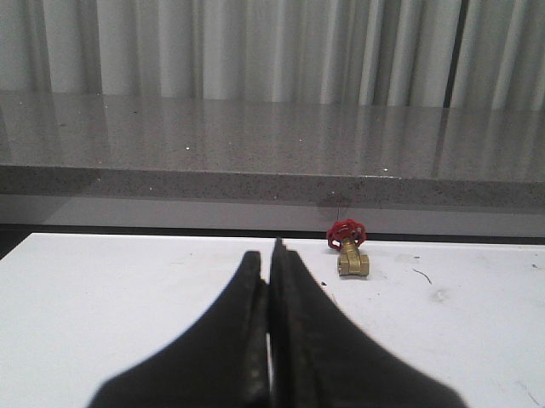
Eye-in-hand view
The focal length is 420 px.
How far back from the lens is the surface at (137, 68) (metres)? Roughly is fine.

It's about 1.15 metres away.

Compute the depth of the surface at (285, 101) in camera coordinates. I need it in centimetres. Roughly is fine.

Around 117 centimetres.

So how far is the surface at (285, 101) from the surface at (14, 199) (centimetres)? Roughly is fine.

Around 75 centimetres, point to point.

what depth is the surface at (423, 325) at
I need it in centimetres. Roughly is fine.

It's roughly 42 centimetres from the lens.

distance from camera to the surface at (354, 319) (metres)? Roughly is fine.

It's about 0.43 metres away.

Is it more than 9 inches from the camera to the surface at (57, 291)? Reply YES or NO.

YES.

